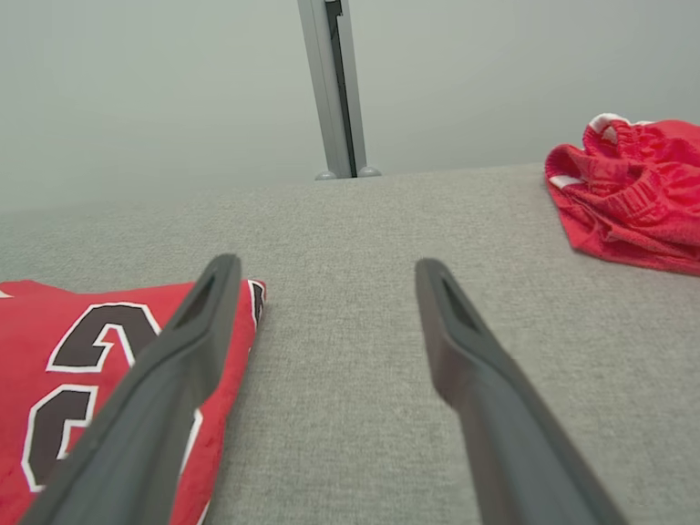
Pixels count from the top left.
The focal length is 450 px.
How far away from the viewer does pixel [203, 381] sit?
Looks like 8.1 cm.

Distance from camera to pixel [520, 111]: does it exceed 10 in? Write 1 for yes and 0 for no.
1

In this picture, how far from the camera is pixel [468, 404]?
Approximately 7.8 cm.

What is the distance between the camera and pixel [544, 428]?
Close to 6.8 cm.

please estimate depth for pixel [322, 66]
Somewhere near 64.0 cm.

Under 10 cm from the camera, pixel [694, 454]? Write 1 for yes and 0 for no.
0

